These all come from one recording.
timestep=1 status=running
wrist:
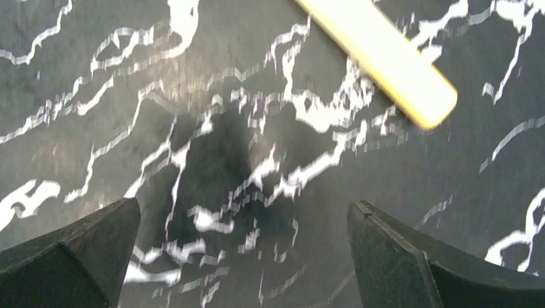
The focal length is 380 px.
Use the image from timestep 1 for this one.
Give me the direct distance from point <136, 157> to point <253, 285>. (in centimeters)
9.1 cm
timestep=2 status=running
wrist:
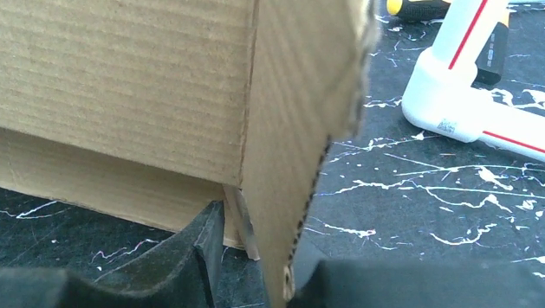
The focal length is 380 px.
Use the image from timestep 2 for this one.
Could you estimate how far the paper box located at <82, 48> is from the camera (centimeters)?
10.4 cm
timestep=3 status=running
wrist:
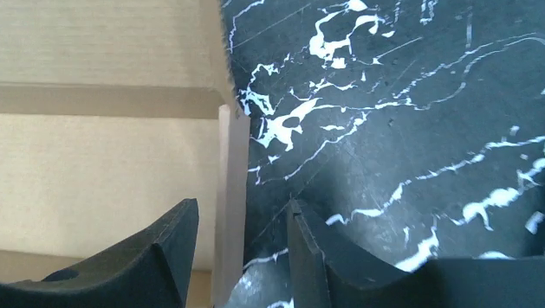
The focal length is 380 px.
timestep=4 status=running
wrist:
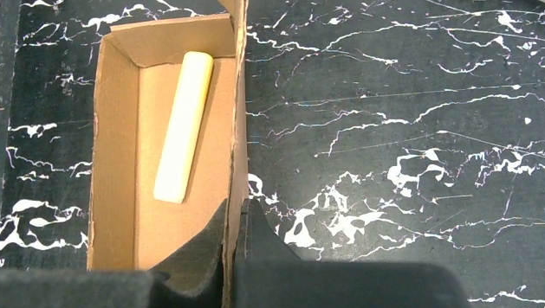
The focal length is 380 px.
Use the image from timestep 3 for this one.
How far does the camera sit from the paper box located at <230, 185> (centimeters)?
17.2 cm
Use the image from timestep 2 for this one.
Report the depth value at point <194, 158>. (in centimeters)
11.9 cm
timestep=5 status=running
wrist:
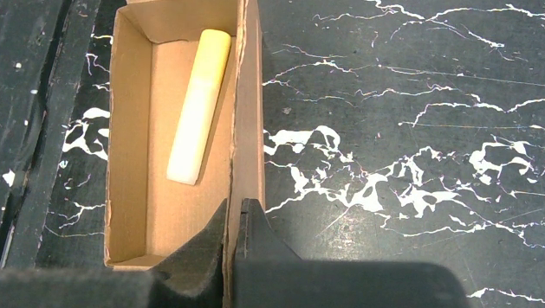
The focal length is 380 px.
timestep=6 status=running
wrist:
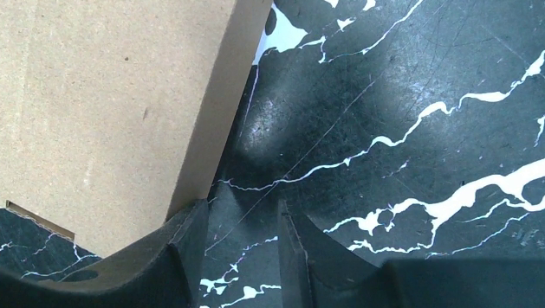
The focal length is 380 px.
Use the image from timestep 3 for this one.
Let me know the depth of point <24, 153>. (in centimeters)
23.3 cm
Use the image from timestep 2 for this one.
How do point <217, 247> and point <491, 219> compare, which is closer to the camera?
point <217, 247>
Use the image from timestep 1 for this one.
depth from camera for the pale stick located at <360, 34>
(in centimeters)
18.2 cm
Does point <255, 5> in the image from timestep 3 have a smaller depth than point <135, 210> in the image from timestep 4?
yep
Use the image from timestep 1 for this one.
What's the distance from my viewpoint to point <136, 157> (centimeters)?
18.4 cm
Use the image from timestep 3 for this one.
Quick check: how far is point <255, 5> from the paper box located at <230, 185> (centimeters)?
11.1 cm
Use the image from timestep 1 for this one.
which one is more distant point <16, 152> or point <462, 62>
point <462, 62>
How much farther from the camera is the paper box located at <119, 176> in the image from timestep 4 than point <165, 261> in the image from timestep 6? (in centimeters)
17.7 cm
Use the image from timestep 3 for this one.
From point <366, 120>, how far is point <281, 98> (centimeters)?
4.9 cm
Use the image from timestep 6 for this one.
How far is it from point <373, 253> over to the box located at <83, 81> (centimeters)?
13.4 cm
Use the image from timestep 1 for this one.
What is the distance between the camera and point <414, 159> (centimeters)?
20.7 cm
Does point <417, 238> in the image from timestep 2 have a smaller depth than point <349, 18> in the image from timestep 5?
yep
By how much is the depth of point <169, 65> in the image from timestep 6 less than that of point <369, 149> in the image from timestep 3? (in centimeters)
9.8 cm
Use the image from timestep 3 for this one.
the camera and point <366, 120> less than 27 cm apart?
yep
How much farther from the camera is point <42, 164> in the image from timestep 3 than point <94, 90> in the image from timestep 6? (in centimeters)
11.7 cm
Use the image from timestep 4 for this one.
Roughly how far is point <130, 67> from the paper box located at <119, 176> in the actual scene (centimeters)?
8.8 cm
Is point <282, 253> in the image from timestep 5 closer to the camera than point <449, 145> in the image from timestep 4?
yep
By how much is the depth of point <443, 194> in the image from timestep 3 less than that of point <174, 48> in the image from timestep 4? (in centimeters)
8.9 cm
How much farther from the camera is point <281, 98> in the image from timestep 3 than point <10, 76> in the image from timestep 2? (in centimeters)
10.0 cm
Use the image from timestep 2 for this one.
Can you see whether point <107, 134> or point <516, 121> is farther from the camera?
point <516, 121>
